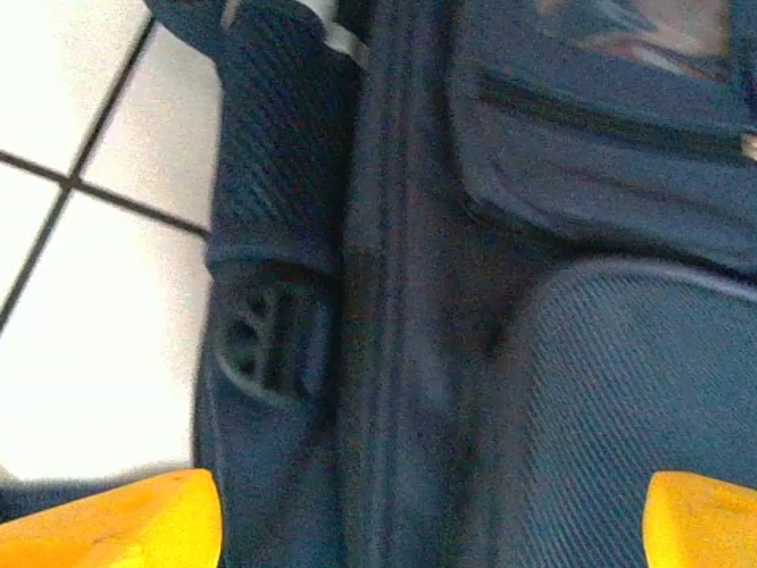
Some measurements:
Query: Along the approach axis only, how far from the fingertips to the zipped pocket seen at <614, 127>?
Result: ~11.1cm
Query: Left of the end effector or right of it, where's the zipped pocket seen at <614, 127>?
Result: right
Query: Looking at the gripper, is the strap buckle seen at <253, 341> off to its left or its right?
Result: left
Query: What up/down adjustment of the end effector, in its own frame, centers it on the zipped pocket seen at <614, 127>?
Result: 3.0cm up
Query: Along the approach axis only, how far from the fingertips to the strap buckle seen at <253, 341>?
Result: ~5.4cm
